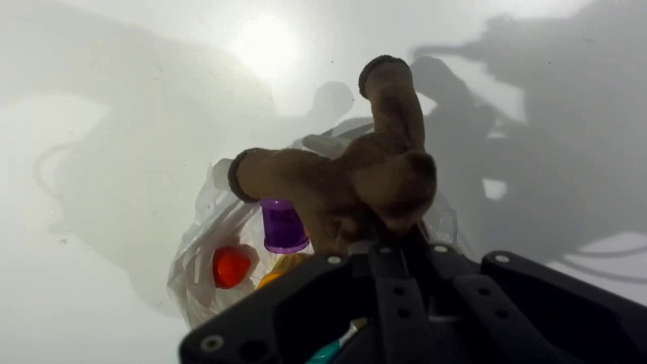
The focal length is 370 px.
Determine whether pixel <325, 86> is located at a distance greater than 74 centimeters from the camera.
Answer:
nope
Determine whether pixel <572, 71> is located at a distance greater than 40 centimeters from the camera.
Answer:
nope
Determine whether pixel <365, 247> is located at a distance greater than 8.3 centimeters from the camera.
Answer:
yep
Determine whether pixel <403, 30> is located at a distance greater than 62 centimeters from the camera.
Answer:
nope
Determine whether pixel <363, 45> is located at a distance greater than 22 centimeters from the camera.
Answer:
yep
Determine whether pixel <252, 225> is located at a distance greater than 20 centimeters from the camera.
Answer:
yep
